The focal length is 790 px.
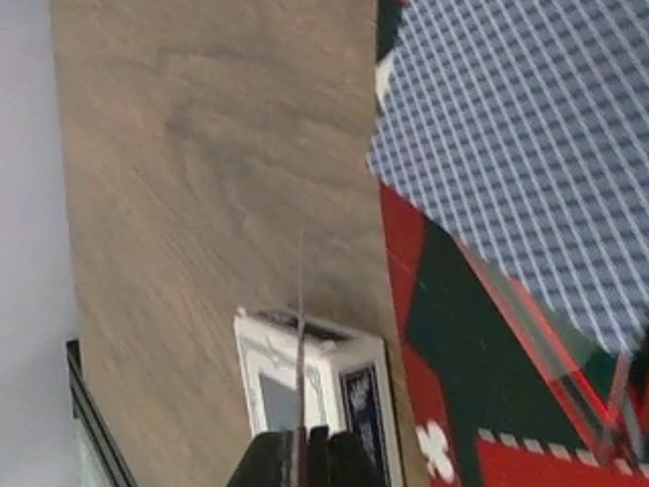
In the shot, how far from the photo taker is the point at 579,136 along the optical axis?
130 mm

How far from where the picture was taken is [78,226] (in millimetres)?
531

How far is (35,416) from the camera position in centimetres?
69.8

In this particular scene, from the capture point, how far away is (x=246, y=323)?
262 mm

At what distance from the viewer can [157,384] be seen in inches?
17.36

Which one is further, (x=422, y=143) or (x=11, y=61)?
(x=11, y=61)

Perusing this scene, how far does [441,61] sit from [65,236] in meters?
0.526

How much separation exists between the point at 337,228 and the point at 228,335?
115 millimetres

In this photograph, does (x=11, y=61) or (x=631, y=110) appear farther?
(x=11, y=61)

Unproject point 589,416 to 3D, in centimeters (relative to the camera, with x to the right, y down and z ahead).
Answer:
(5.1, 3.3, 15.8)

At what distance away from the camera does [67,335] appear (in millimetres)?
678

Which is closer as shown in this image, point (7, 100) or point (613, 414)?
point (613, 414)

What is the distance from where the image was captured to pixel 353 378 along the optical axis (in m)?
0.220

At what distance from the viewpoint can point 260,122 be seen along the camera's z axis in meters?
0.263

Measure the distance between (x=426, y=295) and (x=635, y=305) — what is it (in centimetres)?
7.9

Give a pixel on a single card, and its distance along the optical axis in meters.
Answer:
(301, 303), 0.263 meters

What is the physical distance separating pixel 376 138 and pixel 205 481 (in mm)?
264

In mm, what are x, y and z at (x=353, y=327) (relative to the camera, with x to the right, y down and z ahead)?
(8, 25, 237)
